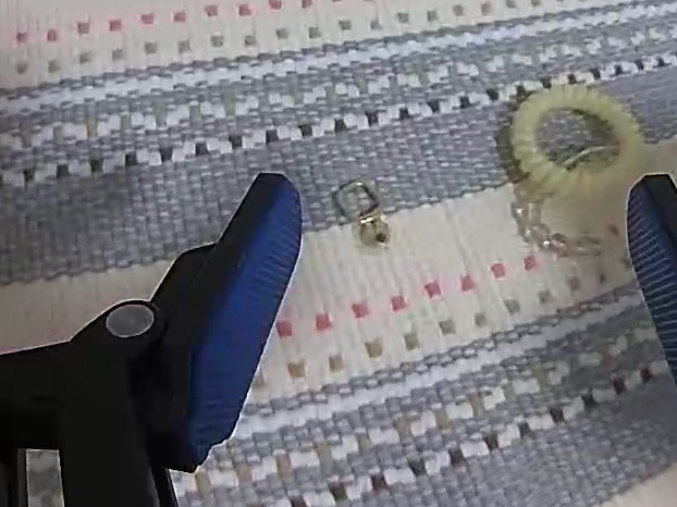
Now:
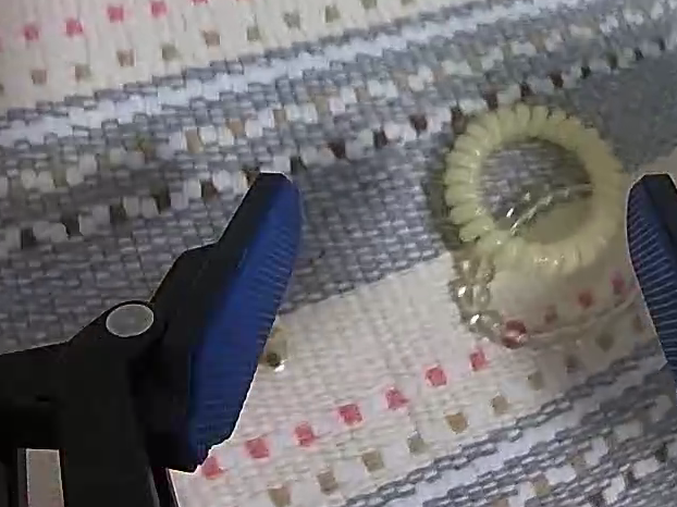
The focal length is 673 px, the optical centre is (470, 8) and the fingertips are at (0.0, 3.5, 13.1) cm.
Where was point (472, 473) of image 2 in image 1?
[521, 348]
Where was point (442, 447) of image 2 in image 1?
[499, 324]
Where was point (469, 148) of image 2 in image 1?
[529, 110]
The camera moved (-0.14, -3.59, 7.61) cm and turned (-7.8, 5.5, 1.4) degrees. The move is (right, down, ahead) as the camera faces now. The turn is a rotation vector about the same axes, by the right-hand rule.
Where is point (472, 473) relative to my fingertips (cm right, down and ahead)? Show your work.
In image 1: (521, 348)
Lens distortion: too large to triangulate
Estimated depth ≈ 14.5 cm
Right of the camera ≈ 0.1 cm
Down from the camera ≈ 12.1 cm
From the fingertips = (right, down, depth) - fingertips = (0.1, 12.1, 14.5) - (0.0, 3.5, 13.1) = (0.1, 8.6, 1.4) cm
Between the fingers? no
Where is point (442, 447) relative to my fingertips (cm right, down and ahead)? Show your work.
In image 1: (499, 324)
Lens distortion: too large to triangulate
Estimated depth ≈ 14.7 cm
Right of the camera ≈ -0.7 cm
Down from the camera ≈ 11.4 cm
From the fingertips = (right, down, depth) - fingertips = (-0.7, 11.4, 14.7) - (0.0, 3.5, 13.1) = (-0.7, 7.9, 1.6) cm
Between the fingers? no
